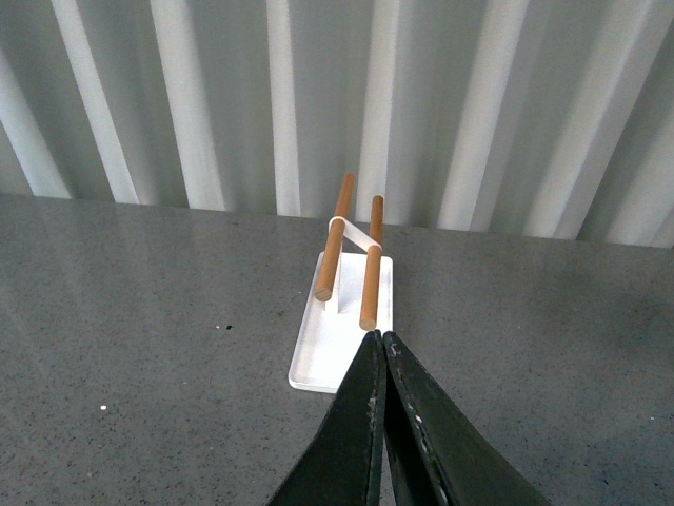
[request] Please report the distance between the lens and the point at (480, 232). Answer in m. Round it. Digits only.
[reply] 0.75
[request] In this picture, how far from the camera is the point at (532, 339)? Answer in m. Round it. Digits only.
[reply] 0.52
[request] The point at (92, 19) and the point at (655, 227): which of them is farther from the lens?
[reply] point at (655, 227)
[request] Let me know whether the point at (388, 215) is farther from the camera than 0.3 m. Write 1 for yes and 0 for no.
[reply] 1
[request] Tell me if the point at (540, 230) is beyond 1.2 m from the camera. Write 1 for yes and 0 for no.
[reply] 0
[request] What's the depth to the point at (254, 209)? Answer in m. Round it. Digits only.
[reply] 0.79
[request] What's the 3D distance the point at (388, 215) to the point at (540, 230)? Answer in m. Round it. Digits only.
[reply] 0.27
